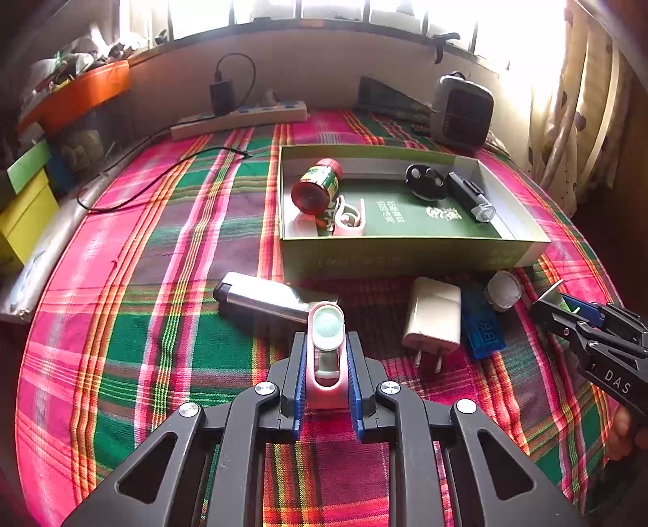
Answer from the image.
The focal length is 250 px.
[request] Compare the point at (x=158, y=223) with the point at (x=397, y=77): which one is closer to the camera? Reply in plain English.
[reply] The point at (x=158, y=223), it seems.
[request] how far the point at (x=158, y=223) from the point at (x=537, y=279)
Reply in plain English.
[reply] Around 0.373 metres, point to point.
[request] Checking: how far is the point at (x=537, y=279) from my camera right now? Reply in plain English.
[reply] It's about 0.176 metres away.
[request] How far do you reckon the point at (x=120, y=234) is from the point at (x=397, y=77)? Reply in plain English.
[reply] It comes to 0.586 metres.
